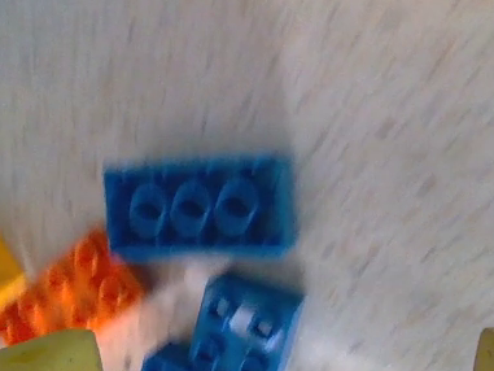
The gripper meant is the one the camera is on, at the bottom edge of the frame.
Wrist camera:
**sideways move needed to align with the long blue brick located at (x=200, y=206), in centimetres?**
Maybe 2.8 centimetres to the left.

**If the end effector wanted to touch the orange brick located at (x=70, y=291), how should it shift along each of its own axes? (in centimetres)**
The hand-frame displacement from the fingertips to the orange brick located at (x=70, y=291) is 7.8 centimetres to the left, 5.1 centimetres down and 7.7 centimetres forward.

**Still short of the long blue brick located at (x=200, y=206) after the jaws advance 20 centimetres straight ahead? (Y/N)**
N

